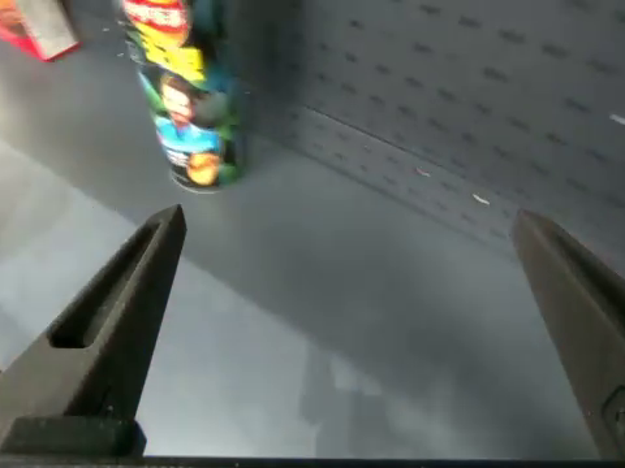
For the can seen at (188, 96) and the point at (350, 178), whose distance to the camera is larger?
point at (350, 178)
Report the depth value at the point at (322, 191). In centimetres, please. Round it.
39
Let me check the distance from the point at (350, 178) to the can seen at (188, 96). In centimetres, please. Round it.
16
